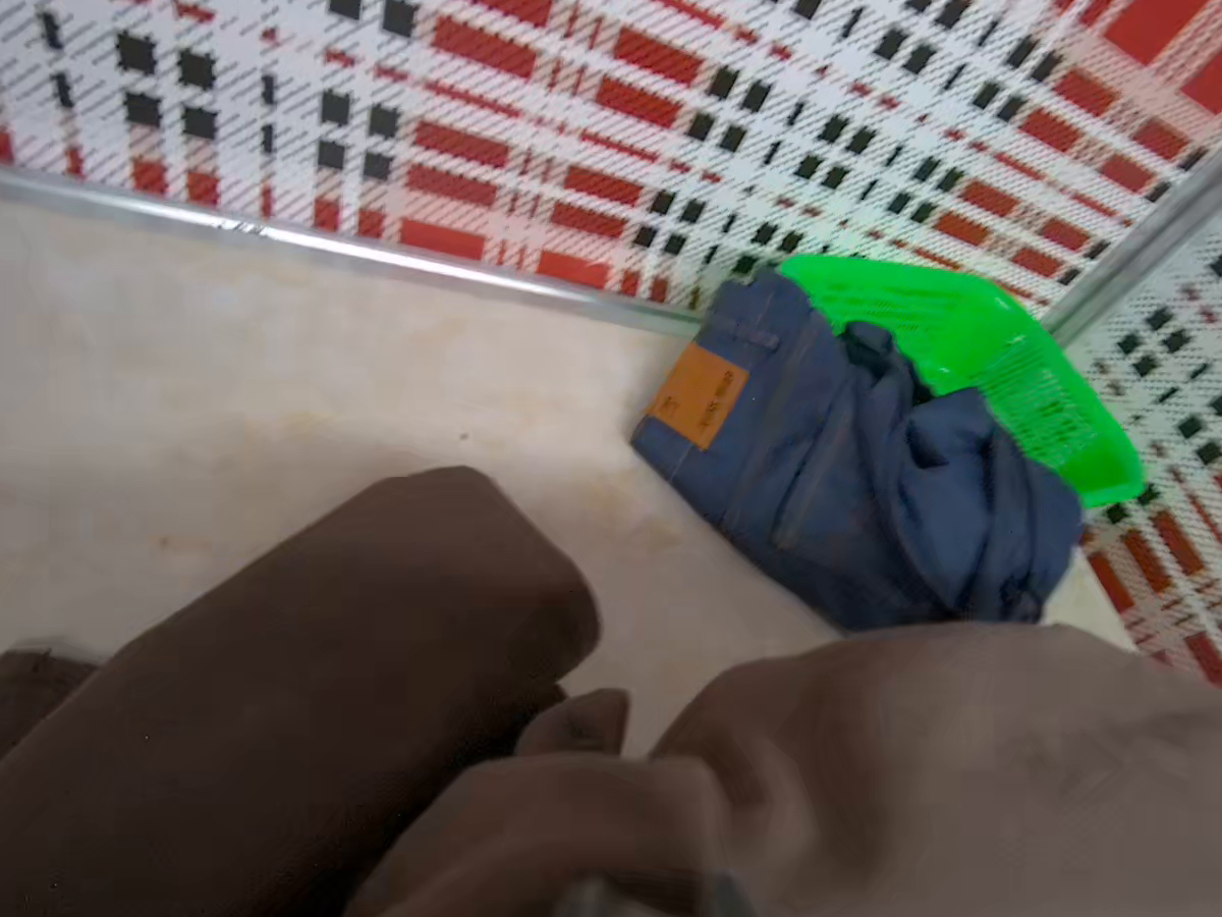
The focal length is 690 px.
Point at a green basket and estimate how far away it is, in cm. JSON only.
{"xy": [971, 336], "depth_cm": 77.0}
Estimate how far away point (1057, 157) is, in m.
0.64
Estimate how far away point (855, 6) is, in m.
0.49
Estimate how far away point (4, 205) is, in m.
0.40
